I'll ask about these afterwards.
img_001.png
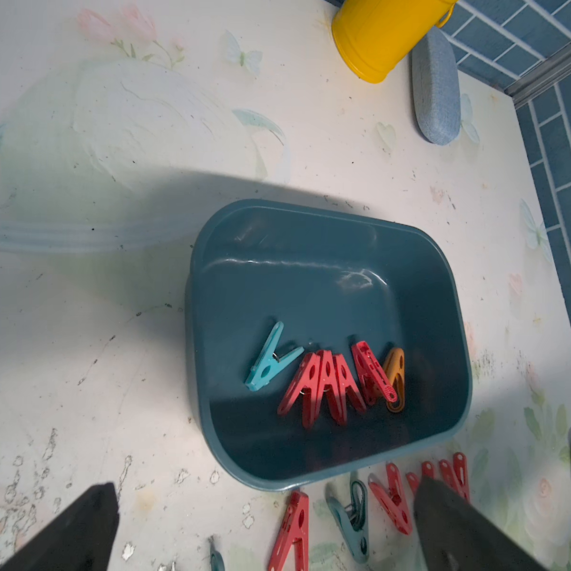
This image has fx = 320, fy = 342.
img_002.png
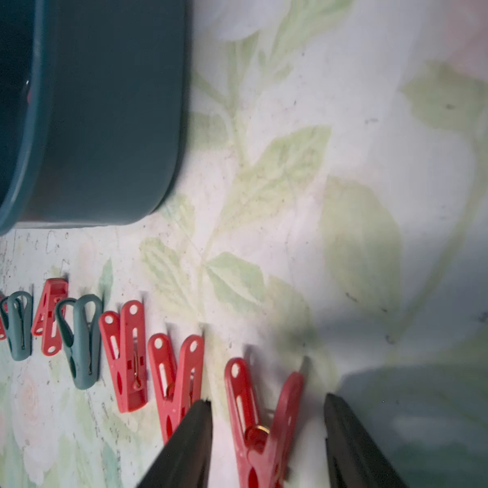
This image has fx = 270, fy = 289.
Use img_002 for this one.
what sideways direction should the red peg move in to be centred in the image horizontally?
Right

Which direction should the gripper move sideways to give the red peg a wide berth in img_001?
Left

